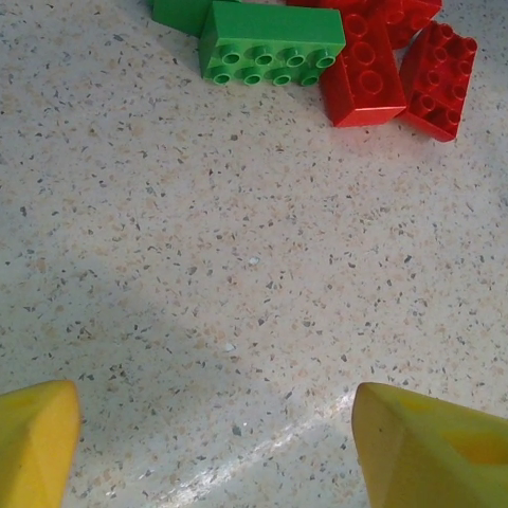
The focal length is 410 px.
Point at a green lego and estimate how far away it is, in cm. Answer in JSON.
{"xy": [253, 42], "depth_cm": 18.3}
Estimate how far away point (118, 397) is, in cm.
17.1
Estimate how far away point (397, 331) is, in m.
0.206
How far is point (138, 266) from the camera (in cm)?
18.2
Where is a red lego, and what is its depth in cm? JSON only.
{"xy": [436, 69], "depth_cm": 21.9}
